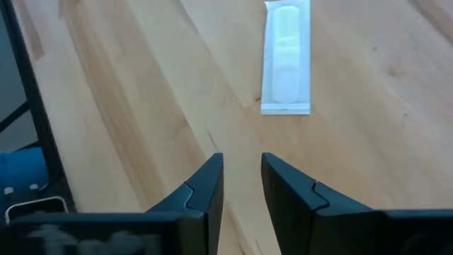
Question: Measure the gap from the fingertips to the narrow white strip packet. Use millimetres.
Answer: 100mm

